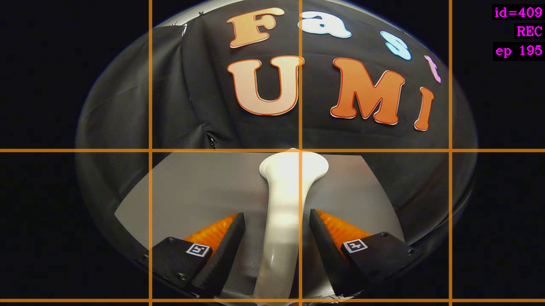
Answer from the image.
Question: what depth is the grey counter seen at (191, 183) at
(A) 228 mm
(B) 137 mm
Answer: A

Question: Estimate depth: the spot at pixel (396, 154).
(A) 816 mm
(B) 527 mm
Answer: B

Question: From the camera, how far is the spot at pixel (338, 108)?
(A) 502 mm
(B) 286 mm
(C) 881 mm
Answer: A

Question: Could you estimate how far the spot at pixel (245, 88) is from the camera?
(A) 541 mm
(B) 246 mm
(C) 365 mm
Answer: A

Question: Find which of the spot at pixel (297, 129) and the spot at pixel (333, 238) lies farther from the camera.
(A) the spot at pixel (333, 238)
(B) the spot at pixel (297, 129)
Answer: B

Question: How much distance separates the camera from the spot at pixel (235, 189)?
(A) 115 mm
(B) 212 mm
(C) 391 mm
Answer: B

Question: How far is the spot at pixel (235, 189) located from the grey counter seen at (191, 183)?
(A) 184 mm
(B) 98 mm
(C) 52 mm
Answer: B

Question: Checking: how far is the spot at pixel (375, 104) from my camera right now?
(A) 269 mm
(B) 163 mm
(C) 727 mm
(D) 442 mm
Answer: D

